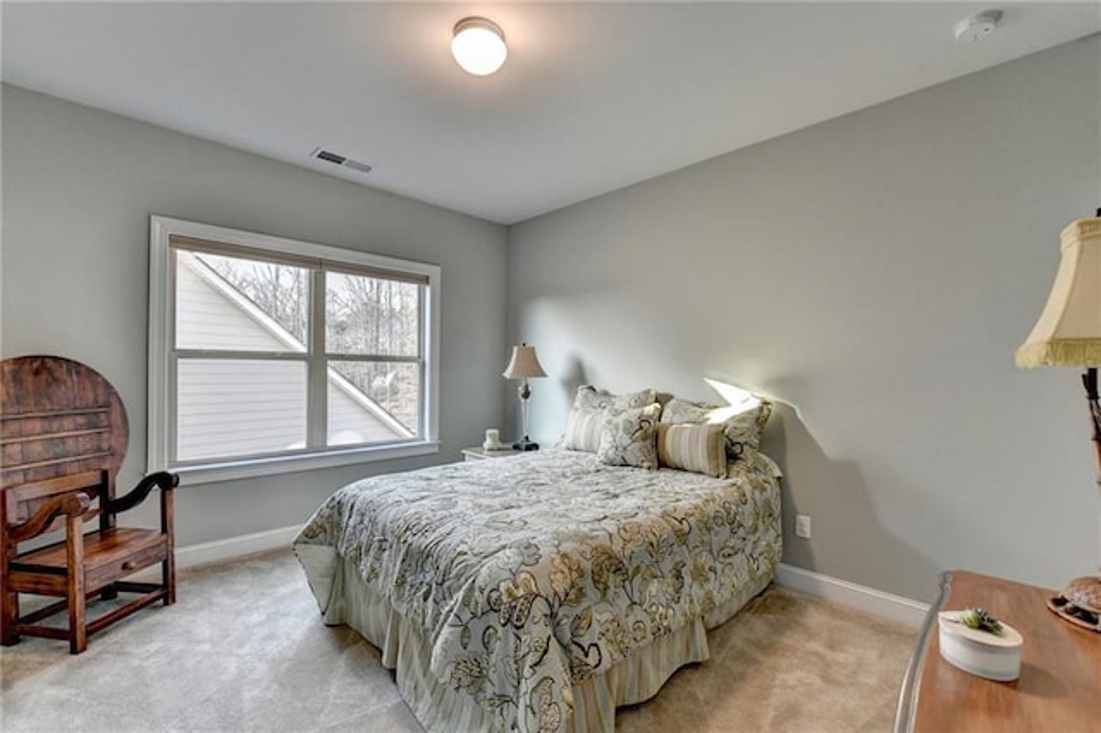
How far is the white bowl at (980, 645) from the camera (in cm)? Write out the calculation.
Edge pixels: (938, 644), (1023, 644)
Physical size ≈ 16.5 cm
Size in the image = 1023 - 938 = 85 px
Focal length ≈ 480 px
Distance from the camera = focal length · physical size / size in the image = 480 · 16.5 / 85 = 93.2 cm
